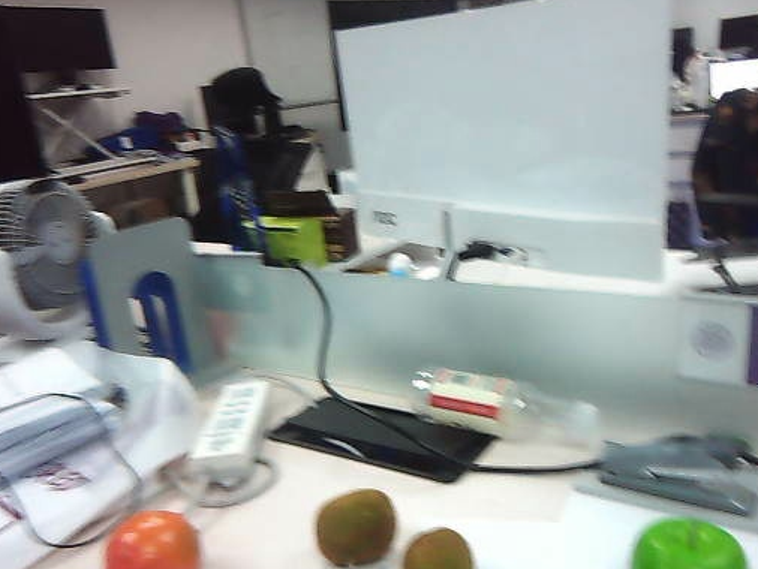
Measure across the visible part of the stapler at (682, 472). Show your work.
Physical size ≈ 5.8 cm
Edge pixels: (676, 500), (690, 437)
Size in the image = √((690 − 676)² + (500 − 437)²) = 65 px
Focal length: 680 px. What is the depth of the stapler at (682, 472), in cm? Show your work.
Distance from the camera = focal length × physical size / size in the image = 680 × 5.8 / 65 = 60.7 cm
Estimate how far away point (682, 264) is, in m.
1.05
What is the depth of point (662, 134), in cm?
72.8
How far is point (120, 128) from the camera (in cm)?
425.2
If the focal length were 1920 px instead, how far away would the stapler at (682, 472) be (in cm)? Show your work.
Distance from the camera = focal length × physical size / size in the image = 1920 × 5.8 / 65 = 171.3 cm
